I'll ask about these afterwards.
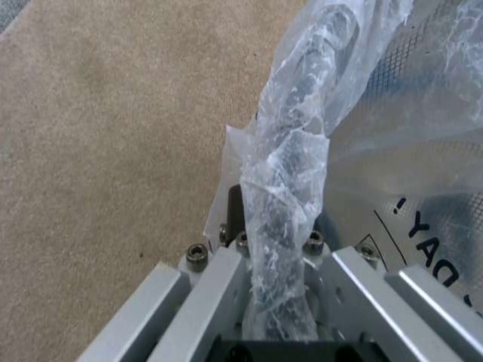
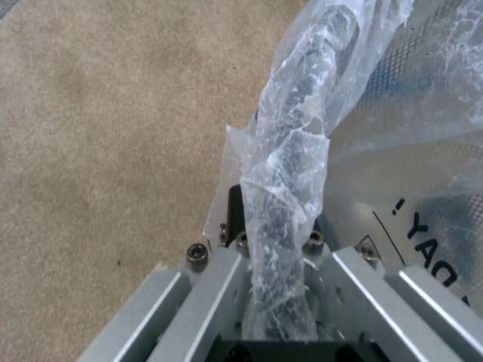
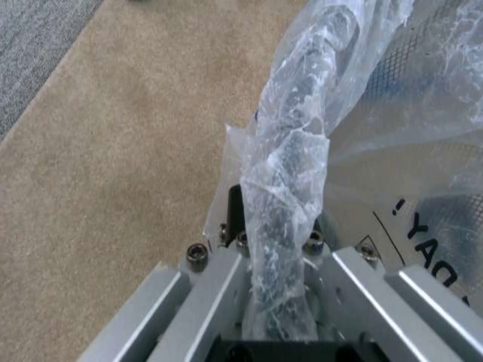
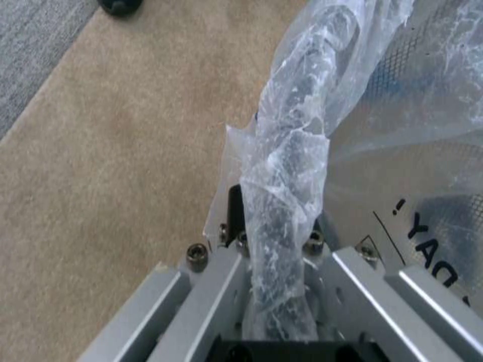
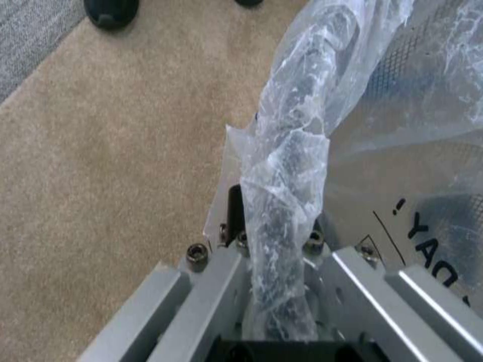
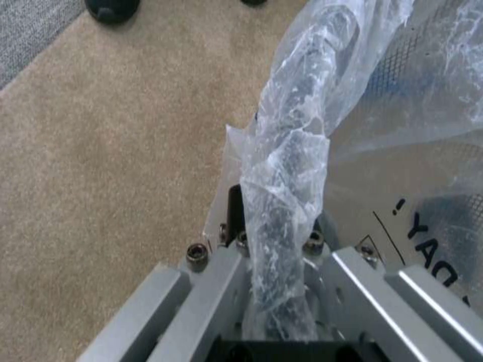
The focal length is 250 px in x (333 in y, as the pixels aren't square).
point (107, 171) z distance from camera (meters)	0.358
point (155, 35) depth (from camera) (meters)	0.466
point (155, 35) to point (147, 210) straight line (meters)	0.269
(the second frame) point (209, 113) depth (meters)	0.452
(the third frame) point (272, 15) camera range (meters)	0.582
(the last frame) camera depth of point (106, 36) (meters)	0.440
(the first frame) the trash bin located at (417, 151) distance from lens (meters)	0.180
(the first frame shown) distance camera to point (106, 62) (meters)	0.422
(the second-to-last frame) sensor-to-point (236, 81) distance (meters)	0.488
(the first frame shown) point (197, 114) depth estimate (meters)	0.420
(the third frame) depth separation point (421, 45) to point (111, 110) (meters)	0.285
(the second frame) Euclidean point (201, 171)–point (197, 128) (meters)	0.065
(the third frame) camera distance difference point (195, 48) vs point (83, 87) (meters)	0.071
